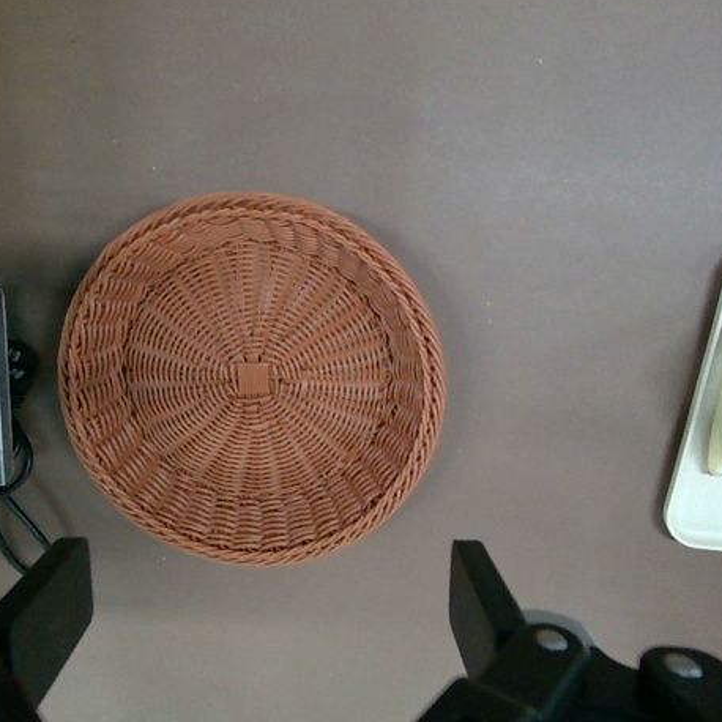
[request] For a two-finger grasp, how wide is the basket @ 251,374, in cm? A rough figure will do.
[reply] 29 centimeters
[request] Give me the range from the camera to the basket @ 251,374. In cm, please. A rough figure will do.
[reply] 50 centimeters
